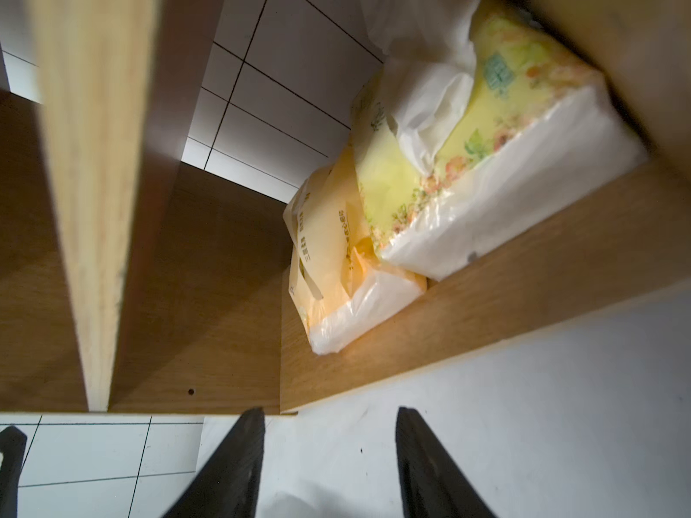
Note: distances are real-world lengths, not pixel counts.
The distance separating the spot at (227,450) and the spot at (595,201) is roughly 15.1 cm.
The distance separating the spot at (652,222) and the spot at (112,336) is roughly 19.3 cm.
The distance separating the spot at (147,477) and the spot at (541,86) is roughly 77.5 cm.
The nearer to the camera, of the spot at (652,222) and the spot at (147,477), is the spot at (652,222).
